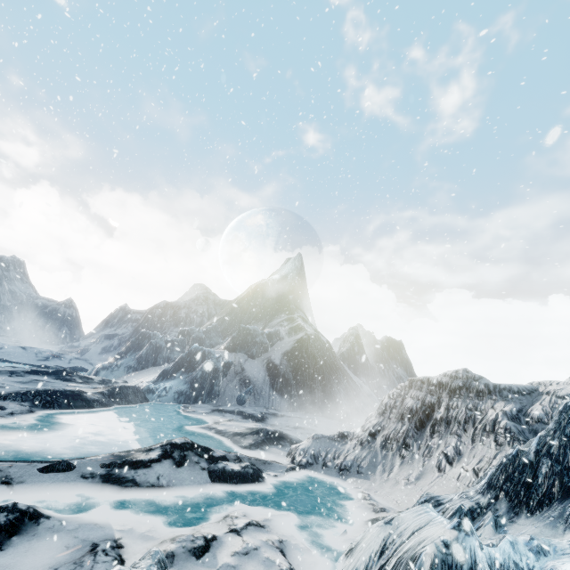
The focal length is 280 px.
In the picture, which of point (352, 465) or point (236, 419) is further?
point (236, 419)

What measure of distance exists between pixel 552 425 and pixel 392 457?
242 inches

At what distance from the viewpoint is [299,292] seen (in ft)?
213

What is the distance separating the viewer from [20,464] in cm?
792

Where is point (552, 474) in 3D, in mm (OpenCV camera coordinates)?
(6661, 4711, 7094)

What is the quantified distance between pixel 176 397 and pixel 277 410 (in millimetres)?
10016

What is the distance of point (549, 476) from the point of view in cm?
708

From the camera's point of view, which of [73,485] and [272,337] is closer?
[73,485]

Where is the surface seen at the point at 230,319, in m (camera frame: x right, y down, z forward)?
(-10.80, 6.76, 56.19)

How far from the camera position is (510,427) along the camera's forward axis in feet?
34.5

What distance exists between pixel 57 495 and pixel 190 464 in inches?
140

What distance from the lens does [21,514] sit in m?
5.48

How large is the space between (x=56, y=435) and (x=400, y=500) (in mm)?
14341

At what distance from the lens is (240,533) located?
620 centimetres

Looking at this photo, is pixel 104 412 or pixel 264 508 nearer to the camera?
pixel 264 508

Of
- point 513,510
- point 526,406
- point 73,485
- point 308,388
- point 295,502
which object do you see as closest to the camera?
point 513,510

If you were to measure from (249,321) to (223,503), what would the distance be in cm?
4726

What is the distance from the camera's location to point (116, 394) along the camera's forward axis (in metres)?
22.1

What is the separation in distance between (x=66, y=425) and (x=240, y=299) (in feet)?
152

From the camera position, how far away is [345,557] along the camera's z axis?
6.23m

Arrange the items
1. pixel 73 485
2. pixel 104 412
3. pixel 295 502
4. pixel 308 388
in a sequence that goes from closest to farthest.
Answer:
pixel 73 485 → pixel 295 502 → pixel 104 412 → pixel 308 388

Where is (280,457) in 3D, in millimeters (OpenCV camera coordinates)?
(-234, 8239, 13625)

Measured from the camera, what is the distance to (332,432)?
22.8m
